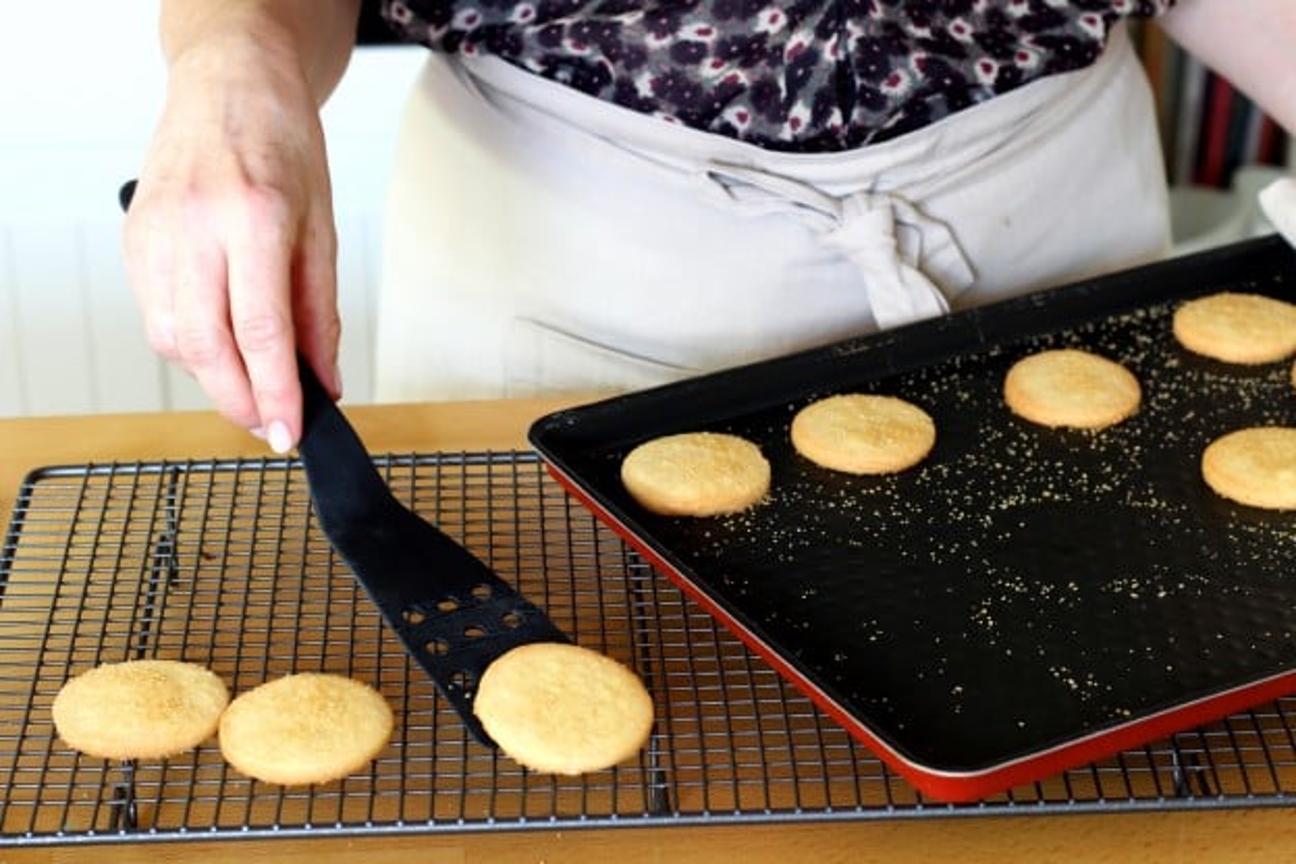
Input: Check which of the black metal spatula and the white apron is farther from the camera.
a: the black metal spatula b: the white apron
Output: b
Input: Estimate the distance from the camera to the round sugar cookie at [563, 709].
a: 1.506 meters b: 2.434 meters c: 0.932 meters d: 3.932 meters
Output: c
Input: What is the Euclidean distance between the black metal spatula at [412, 565] and the white apron at [730, 227]?
a: 0.309 meters b: 0.572 meters
Output: a
